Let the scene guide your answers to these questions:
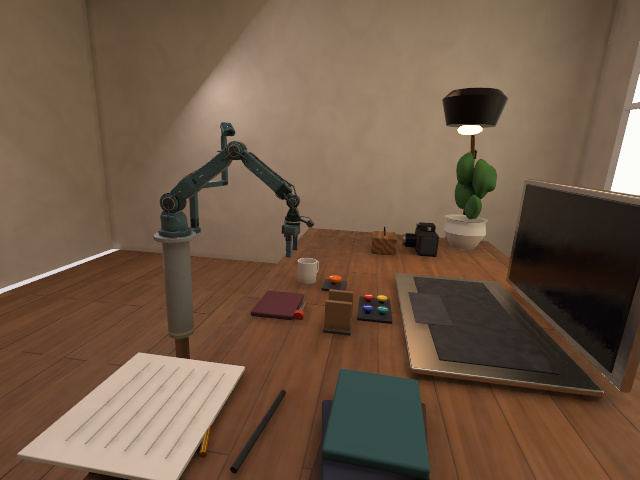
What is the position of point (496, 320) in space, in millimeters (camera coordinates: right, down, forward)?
(597, 272, 1168)

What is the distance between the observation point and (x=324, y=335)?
1.09m

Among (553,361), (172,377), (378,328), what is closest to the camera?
(172,377)

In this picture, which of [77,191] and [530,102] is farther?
[77,191]

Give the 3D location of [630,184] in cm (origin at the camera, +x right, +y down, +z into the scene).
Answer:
(224.1, -40.1, 249.4)

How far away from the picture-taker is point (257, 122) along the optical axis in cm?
374.9

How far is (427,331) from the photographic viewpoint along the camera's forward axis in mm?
1085

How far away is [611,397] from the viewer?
85.7cm

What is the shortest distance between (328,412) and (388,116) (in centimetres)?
333.0

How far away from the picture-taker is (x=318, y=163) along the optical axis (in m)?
3.75

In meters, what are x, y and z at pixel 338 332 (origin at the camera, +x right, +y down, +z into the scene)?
(0.059, 0.293, 1.095)

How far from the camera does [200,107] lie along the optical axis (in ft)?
12.48

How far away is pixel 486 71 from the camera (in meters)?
3.31

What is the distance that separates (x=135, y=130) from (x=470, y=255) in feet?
12.56

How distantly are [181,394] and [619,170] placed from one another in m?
3.29

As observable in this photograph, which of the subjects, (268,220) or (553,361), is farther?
(268,220)

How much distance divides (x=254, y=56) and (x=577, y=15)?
119.31 inches

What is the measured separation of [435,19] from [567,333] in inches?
128.55

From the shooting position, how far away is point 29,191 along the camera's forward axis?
327.6 cm

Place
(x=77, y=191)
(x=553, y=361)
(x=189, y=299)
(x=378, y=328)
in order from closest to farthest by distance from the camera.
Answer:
(x=553, y=361) < (x=378, y=328) < (x=189, y=299) < (x=77, y=191)

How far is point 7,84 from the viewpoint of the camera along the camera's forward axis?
3.01 meters

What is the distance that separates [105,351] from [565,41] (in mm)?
4514

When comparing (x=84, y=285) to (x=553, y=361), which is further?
(x=84, y=285)
